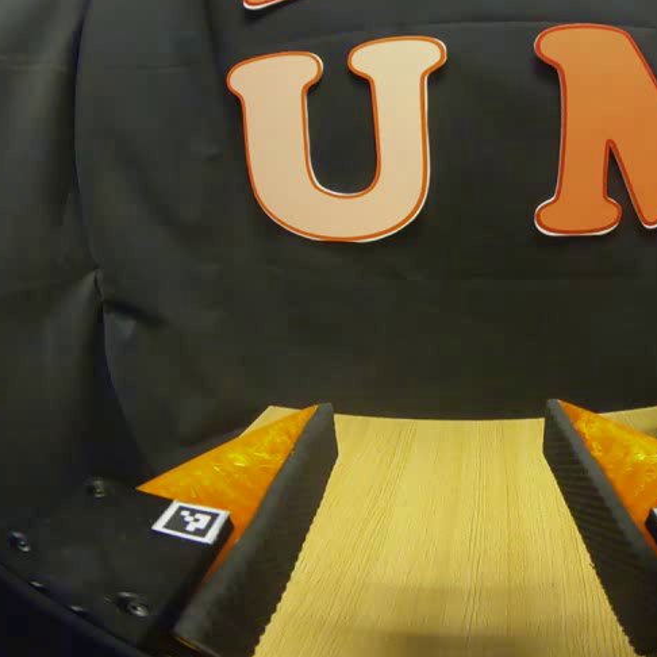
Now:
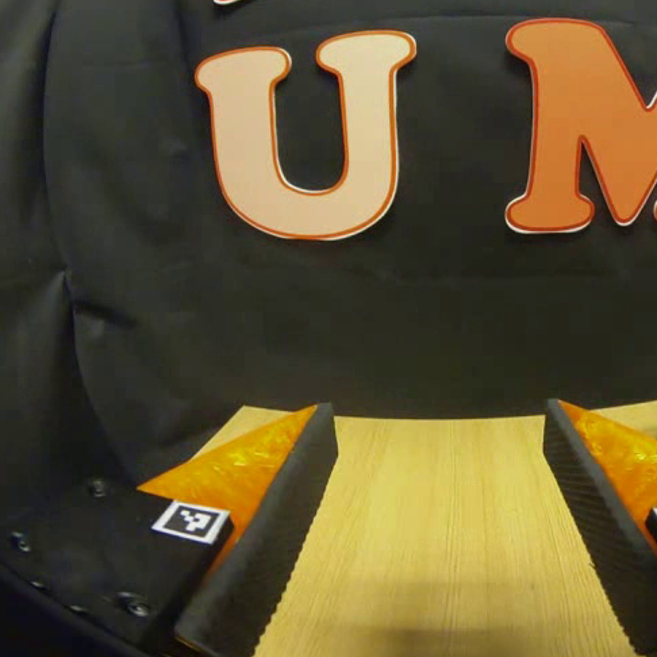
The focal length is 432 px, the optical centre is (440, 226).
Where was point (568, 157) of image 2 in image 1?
[596, 161]
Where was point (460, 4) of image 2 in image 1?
[488, 10]
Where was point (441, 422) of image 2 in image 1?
[467, 423]
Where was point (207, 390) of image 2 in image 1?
[235, 390]
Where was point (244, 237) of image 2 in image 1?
[276, 239]
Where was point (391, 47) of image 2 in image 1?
[422, 53]
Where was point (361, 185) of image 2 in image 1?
[393, 188]
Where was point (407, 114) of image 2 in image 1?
[438, 118]
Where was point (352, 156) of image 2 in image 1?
[384, 159]
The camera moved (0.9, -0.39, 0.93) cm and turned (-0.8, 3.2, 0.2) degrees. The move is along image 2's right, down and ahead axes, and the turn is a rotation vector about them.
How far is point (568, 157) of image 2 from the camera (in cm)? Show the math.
Match in image 1: (596, 161)
Lens distortion: too large to triangulate
Depth ~ 54.1 cm
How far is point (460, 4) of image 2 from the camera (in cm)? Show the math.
Match in image 1: (488, 10)
Lens distortion: too large to triangulate
Depth ~ 49.2 cm
